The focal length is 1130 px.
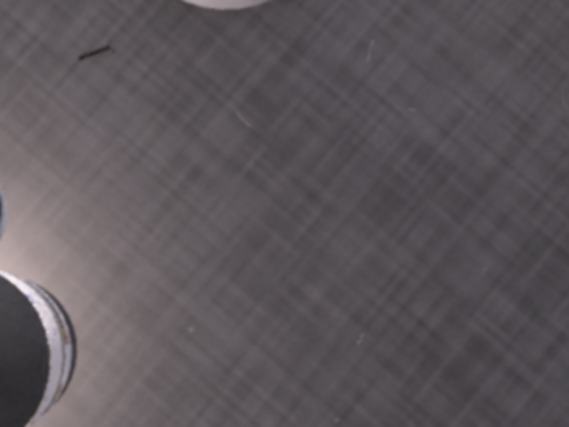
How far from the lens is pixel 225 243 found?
58.7 centimetres

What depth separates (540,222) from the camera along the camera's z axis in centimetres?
60.7

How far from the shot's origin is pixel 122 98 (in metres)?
0.587

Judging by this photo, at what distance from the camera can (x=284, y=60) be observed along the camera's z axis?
23.60 inches

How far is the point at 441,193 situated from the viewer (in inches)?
23.71

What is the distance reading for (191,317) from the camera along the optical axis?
58.1cm
